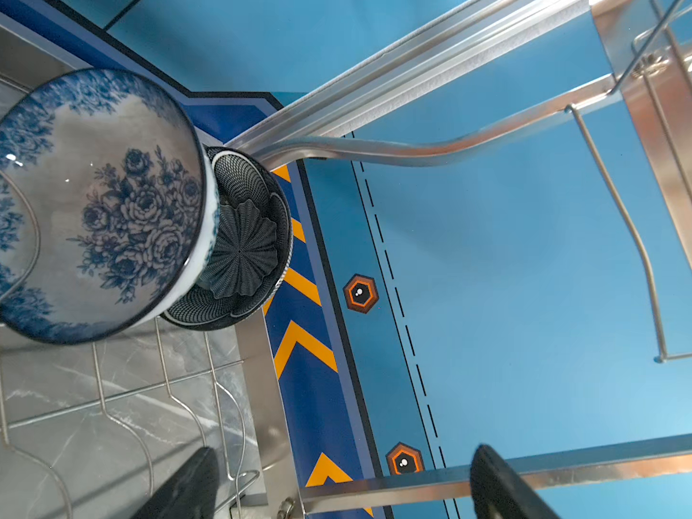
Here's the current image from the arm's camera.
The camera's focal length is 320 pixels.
To point directly at the blue-and-white floral bowl at (84, 203), which way does the arm need to shift in the wrist camera view, upward or downward?
up
Is the blue-and-white floral bowl at (84, 203) still farther away than 6 centimeters along the line the tool tip is pointing? (yes/no)
yes
Give the lateral move that would center the gripper on the dark blue petal bowl at (243, 243). In centimetres, please.
8.3 centimeters left
does the gripper need to shift right to line up with the blue-and-white floral bowl at (84, 203)
(yes/no)
no
